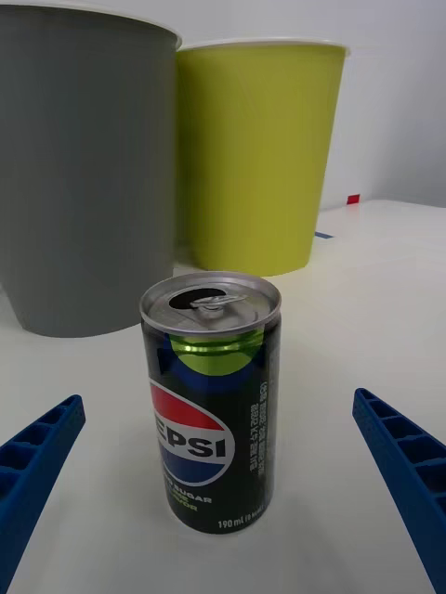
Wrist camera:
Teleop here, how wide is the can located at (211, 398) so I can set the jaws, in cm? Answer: Approx. 4.8 cm
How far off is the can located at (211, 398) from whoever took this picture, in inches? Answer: Approx. 4.9 in
